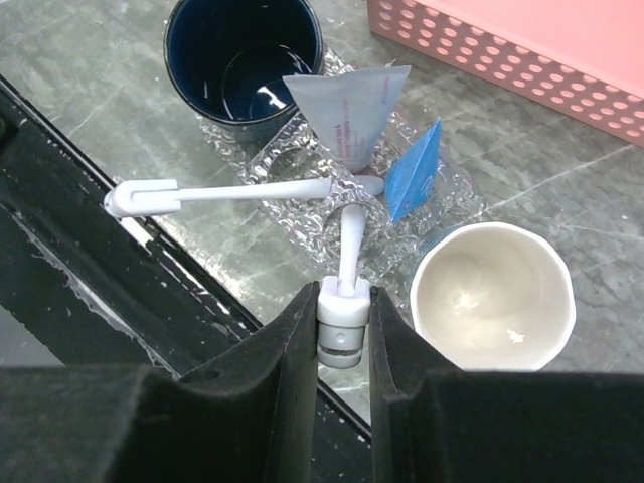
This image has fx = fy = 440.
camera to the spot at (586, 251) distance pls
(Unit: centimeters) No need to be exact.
Its depth is about 32 cm.
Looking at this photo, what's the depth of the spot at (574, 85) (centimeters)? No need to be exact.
26 cm.
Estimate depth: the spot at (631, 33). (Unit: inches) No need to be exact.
12 in or so.
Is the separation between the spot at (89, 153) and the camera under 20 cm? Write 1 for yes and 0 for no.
0
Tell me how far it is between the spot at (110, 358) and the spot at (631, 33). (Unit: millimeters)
Somewhere around 468 mm.
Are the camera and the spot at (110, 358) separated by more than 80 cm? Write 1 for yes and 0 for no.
0
